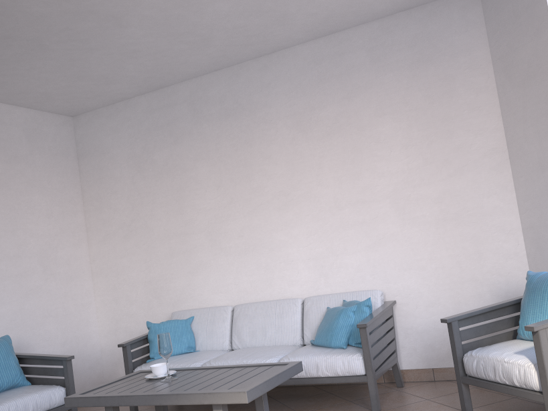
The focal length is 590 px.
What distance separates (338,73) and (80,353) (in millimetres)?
3635

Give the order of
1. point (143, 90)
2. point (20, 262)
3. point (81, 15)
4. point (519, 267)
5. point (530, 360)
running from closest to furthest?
point (530, 360), point (81, 15), point (519, 267), point (20, 262), point (143, 90)

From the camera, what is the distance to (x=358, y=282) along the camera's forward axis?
16.0 ft

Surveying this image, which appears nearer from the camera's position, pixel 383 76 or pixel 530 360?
pixel 530 360

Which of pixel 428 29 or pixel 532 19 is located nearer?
pixel 532 19

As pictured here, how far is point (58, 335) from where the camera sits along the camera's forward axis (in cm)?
560

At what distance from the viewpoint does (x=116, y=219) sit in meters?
5.99

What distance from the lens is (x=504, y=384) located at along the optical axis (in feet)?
10.8

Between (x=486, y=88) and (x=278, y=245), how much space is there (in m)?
2.10

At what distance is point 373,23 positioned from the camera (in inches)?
191

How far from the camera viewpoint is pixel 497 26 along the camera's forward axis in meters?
4.36

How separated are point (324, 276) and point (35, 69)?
291cm

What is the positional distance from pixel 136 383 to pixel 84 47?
251cm

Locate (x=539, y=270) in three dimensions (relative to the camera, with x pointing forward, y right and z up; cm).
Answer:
(422, 187, -46)

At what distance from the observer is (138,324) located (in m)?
5.85

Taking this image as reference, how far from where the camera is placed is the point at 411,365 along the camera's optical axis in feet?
15.3

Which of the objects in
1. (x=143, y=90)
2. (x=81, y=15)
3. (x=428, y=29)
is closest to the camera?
(x=81, y=15)

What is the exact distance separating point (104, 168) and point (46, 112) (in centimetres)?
79

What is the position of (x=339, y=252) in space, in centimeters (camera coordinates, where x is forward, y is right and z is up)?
(495, 55, -39)

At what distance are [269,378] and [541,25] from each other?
2.89m

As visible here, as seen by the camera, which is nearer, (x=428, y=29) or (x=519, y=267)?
(x=519, y=267)

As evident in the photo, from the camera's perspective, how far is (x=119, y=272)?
19.6 ft

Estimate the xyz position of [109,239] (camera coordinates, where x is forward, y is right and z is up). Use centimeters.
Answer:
(603, -168, -35)
